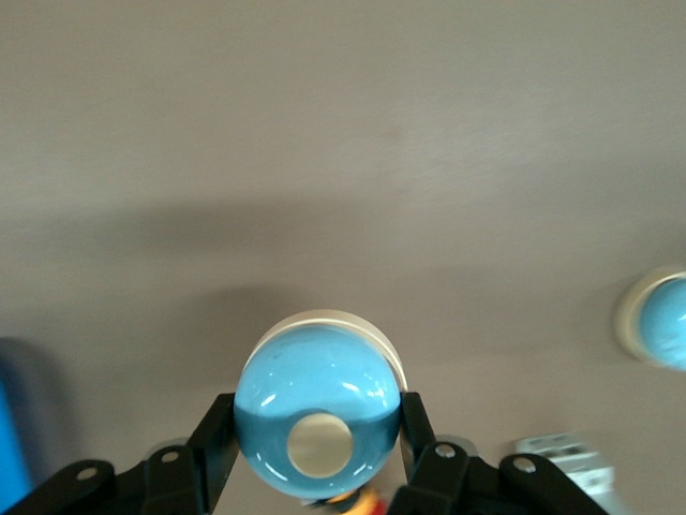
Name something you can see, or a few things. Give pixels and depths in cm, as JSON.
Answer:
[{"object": "glossy blue domed bell", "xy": [318, 424], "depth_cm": 12.4}]

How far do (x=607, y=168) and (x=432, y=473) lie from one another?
0.24 m

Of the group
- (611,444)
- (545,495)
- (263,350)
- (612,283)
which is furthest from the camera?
(611,444)

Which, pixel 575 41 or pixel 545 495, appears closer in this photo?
pixel 545 495

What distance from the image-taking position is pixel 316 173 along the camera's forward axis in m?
0.26

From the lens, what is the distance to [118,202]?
9.99 inches

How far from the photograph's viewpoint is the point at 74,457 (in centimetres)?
28.0

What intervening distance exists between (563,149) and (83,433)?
1.197ft

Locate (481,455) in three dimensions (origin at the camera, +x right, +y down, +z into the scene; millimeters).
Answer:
(96, 138, 291)

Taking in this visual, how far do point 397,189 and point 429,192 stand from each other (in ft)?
0.07

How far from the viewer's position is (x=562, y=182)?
26.0 centimetres

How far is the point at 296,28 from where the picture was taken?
0.24 meters

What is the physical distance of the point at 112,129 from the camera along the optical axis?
0.25 meters

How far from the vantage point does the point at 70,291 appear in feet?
0.86

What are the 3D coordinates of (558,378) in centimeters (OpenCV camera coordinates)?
(14.6, 8.2, 28.3)

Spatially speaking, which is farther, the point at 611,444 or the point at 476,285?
the point at 611,444

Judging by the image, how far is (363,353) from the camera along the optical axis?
0.449 feet

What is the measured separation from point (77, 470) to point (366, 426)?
78 mm
